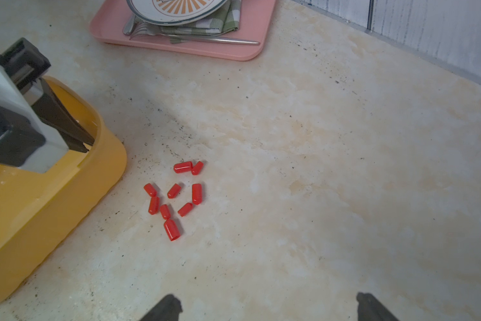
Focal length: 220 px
<question>How far must I translate sideways so my jaws align with the green checked cloth at pixel [221, 22]?
a: right: 8.3cm
b: left: 8.3cm</question>
<answer>b</answer>
<question>Up or down from the gripper's aim in the wrist cam: how far to the green checked cloth at pixel [221, 22]?
a: down: 13.5cm
b: up: 13.5cm</question>
<answer>b</answer>
<question>How far must you still advance to be level with the green checked cloth at pixel [221, 22]?
a: 8.0cm
b: 35.3cm
c: 16.8cm
d: 74.0cm</question>
<answer>b</answer>
